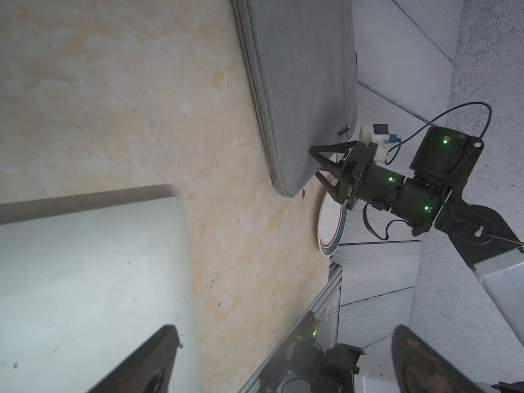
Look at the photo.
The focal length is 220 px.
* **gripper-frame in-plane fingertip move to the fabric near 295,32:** 27 mm to the right / 143 mm up
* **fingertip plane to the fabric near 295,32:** 289 mm
